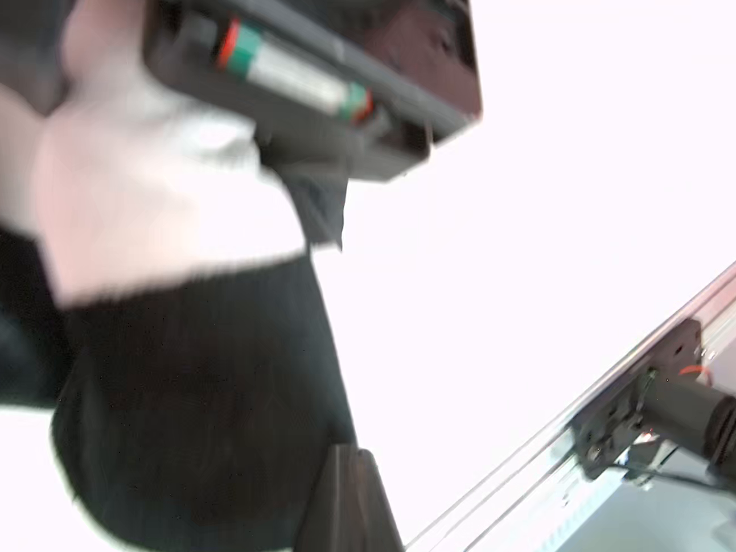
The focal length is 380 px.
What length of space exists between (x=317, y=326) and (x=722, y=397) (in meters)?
0.403

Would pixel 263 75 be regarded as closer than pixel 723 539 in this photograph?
Yes

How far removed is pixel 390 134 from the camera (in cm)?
9.1

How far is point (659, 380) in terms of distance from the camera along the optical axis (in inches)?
15.25

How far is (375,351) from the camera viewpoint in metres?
0.246

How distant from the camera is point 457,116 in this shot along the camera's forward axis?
0.283 ft

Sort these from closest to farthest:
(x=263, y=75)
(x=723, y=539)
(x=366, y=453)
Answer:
(x=263, y=75) → (x=366, y=453) → (x=723, y=539)

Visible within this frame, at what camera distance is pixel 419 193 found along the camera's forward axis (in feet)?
0.782

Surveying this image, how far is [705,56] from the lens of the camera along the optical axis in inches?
14.07

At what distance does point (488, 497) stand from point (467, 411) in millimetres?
84

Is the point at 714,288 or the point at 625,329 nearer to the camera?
the point at 625,329

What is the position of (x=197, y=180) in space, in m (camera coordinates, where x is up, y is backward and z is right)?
(0.023, -0.092, -0.043)

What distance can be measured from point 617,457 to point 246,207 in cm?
45.2

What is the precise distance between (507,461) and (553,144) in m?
0.240

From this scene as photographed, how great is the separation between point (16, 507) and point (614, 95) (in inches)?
17.59

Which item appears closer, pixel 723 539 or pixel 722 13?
pixel 722 13

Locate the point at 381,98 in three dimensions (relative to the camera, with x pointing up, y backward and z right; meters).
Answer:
(0.035, -0.078, 0.003)

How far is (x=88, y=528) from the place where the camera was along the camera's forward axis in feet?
0.610

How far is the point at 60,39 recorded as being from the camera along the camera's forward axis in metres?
0.064

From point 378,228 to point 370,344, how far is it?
0.224 ft

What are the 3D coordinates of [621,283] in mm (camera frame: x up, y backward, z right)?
(-5, -362, 228)

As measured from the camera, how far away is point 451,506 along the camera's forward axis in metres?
0.310

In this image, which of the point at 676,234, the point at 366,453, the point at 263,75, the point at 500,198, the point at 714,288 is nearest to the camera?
the point at 263,75
